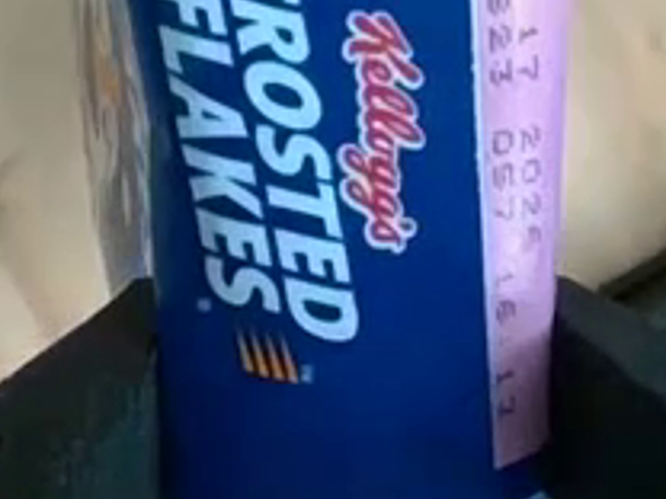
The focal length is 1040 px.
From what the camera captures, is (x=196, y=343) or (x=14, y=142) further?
(x=14, y=142)

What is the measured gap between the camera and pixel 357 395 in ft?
0.298

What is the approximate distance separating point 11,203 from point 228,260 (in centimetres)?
15.4

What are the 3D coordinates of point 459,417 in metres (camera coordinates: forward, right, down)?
(0.093, 0.011, 0.014)

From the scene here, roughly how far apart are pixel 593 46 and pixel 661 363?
0.572 ft

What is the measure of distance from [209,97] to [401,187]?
0.69 inches

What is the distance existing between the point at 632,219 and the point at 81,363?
0.662 feet

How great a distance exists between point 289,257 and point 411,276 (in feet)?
0.034

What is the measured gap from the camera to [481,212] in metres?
0.088

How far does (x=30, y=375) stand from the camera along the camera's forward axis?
81 millimetres

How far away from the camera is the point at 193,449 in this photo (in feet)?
0.303

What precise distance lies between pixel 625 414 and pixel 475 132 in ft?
0.082

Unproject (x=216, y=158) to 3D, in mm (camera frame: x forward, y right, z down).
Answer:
(84, -10, -8)

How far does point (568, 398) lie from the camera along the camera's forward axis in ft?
0.311

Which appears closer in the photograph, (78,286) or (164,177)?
(164,177)

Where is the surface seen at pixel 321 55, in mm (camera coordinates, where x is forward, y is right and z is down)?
(83, -1, -16)

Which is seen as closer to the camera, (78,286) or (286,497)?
(286,497)

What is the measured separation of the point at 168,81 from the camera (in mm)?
83

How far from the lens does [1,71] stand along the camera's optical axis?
21.7 cm

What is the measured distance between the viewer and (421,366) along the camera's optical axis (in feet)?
0.298

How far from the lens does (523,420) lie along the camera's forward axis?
0.315 ft
